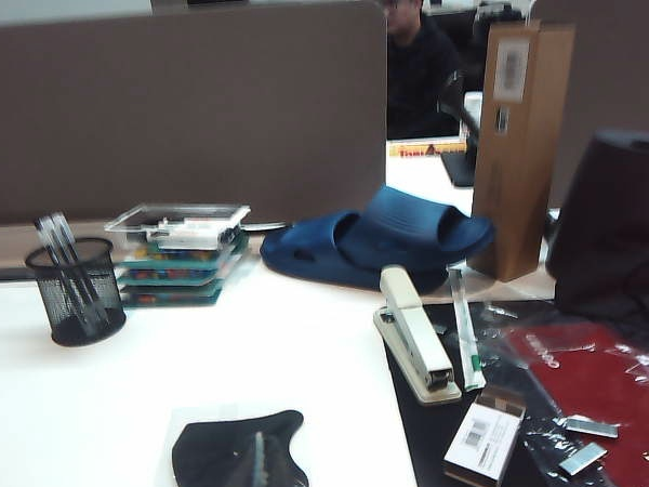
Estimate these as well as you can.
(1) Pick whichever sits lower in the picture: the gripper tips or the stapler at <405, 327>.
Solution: The gripper tips.
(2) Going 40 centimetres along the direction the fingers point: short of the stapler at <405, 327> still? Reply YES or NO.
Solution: NO.
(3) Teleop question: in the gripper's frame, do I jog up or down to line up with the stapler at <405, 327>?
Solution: Down.
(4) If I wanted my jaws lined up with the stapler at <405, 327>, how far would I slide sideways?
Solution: 9 centimetres right.
